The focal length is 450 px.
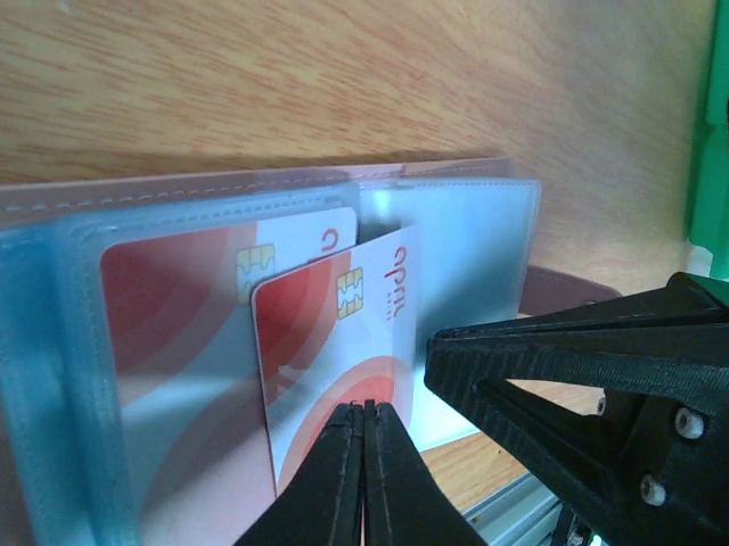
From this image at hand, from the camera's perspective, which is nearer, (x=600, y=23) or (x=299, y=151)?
(x=299, y=151)

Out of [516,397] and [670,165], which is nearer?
[516,397]

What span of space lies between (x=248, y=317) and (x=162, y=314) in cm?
1.7

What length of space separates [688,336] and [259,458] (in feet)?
0.346

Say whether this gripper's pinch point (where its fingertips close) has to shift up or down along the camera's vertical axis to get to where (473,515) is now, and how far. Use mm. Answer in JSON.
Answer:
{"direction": "down", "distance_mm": 98}

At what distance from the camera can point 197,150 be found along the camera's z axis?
8.4cm

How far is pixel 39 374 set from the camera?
6.5cm

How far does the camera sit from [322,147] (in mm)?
103

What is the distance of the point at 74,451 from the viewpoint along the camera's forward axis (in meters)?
0.071

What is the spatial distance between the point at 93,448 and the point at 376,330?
0.216 feet

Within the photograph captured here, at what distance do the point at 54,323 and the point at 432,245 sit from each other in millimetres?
90

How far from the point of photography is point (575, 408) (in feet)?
0.999

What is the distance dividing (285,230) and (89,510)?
5.9 cm

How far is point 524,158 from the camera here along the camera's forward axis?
0.540 ft

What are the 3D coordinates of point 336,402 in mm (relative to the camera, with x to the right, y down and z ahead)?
(-6, 33, 110)

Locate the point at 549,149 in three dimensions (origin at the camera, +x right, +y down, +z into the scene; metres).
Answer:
(0.075, -0.048, 0.176)

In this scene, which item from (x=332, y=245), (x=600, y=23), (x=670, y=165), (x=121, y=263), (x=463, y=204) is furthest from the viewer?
(x=670, y=165)

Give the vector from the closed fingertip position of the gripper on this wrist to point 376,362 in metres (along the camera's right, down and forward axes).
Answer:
(0.003, -0.009, 0.023)

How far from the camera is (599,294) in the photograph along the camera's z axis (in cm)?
17.8

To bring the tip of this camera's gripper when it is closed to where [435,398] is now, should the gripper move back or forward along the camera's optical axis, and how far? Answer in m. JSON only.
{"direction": "forward", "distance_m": 0.053}

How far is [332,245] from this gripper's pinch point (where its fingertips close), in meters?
0.040

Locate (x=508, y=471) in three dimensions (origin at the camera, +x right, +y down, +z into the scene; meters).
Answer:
(0.081, 0.111, 0.244)

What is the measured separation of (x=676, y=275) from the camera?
0.148 meters

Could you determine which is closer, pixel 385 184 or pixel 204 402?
pixel 204 402

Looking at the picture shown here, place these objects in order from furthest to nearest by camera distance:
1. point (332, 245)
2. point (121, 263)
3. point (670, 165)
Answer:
point (670, 165)
point (332, 245)
point (121, 263)

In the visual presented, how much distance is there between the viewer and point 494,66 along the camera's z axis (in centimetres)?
13.8

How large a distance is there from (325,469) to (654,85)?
0.266 metres
